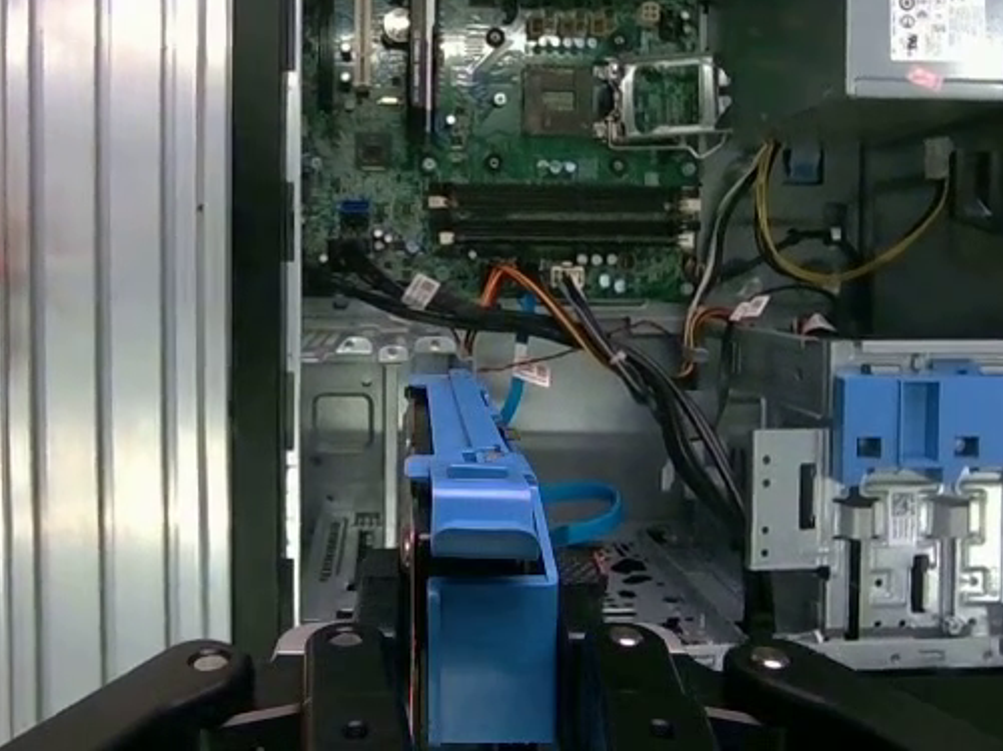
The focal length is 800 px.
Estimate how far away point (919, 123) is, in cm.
39.0
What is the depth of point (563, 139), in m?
0.475
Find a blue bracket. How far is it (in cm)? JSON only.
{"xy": [493, 615], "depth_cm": 12.7}
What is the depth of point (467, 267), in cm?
46.9
